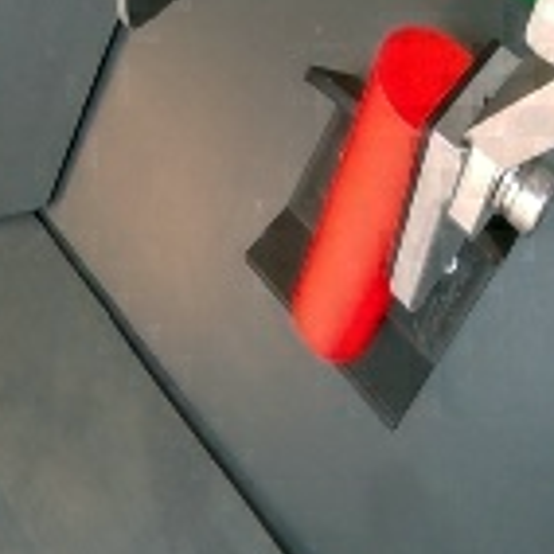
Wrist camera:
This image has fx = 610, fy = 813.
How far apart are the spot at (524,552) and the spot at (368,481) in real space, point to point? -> 9.6 centimeters
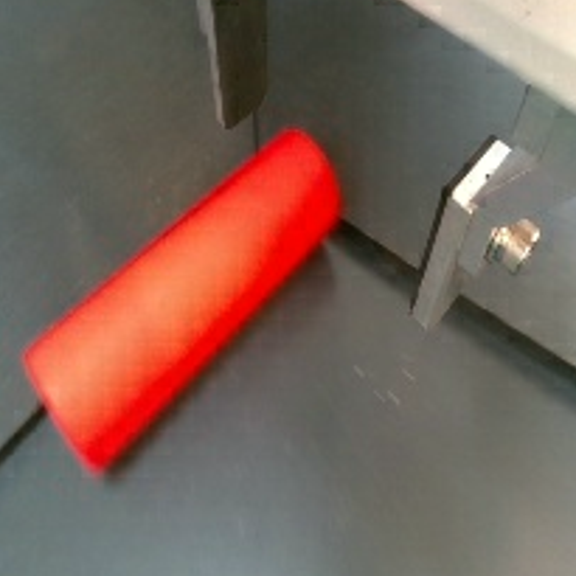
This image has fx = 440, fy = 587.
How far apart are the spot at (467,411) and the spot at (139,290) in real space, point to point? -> 15.4 centimeters
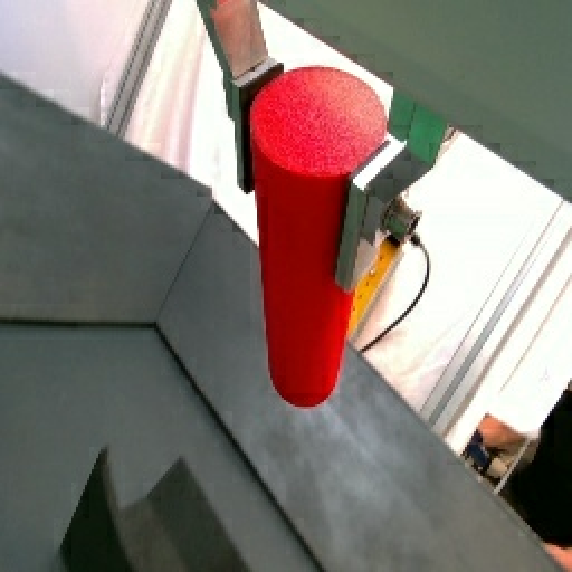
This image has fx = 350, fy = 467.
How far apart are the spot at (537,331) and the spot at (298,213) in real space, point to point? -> 51.3 centimeters
